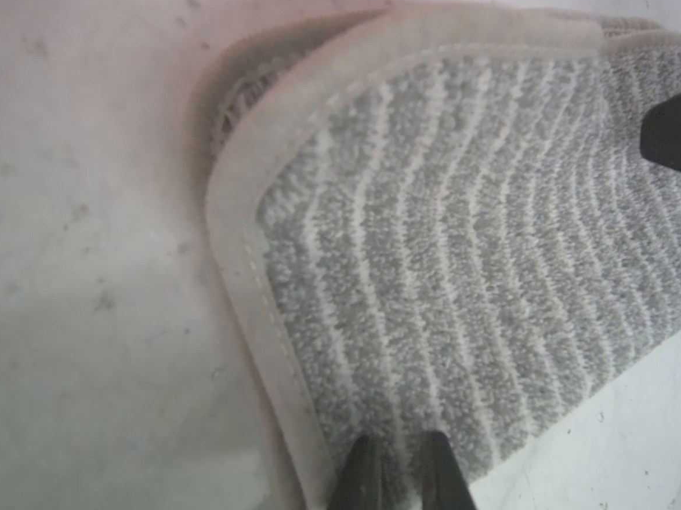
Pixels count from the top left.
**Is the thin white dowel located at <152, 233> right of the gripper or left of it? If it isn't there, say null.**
null

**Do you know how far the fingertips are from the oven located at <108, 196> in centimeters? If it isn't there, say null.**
null

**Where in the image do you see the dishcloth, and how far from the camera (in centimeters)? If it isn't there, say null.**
<474, 240>, 10.3cm

